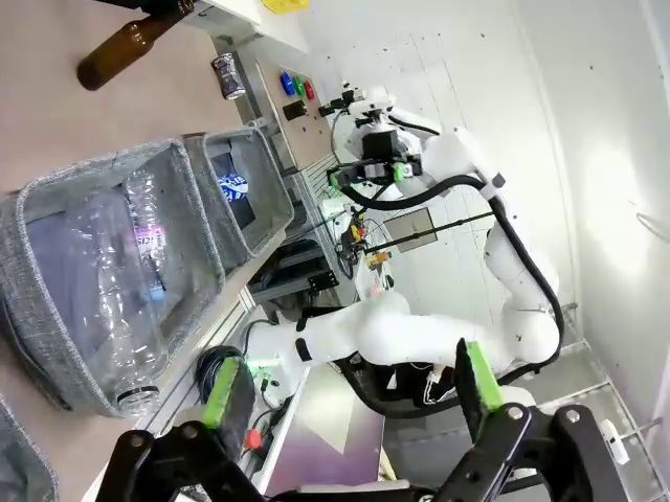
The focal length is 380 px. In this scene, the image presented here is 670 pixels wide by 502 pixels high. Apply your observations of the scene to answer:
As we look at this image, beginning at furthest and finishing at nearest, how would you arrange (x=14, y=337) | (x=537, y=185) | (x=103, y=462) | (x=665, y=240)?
(x=537, y=185) > (x=665, y=240) > (x=103, y=462) > (x=14, y=337)

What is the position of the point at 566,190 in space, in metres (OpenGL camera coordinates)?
(1.628, 0.466, -2.321)

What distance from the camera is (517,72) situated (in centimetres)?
207.2

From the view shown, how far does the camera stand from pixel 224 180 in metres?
0.652

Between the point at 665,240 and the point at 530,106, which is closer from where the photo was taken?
the point at 665,240

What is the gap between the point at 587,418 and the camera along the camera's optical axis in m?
0.081

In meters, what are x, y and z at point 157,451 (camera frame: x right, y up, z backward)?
(-0.050, -0.054, -0.088)

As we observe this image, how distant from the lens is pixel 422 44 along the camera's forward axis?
206.9 cm

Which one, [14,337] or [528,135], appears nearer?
[14,337]

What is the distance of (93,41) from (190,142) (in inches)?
8.93

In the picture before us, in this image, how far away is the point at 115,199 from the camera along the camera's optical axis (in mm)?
424

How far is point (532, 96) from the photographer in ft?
6.962

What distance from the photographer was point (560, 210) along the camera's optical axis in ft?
7.855

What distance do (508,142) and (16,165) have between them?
2539 mm

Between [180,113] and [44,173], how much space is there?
0.300m

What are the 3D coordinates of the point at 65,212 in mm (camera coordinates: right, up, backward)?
(-303, 49, -348)

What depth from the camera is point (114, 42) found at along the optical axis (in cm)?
36.2

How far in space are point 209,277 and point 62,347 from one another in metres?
0.235

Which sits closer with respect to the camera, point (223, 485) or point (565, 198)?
point (223, 485)

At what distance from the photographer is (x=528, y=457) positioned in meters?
0.087

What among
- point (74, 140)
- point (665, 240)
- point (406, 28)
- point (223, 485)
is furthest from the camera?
point (406, 28)

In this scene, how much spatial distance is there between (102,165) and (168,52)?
35.9 centimetres

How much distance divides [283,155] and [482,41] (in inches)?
78.05
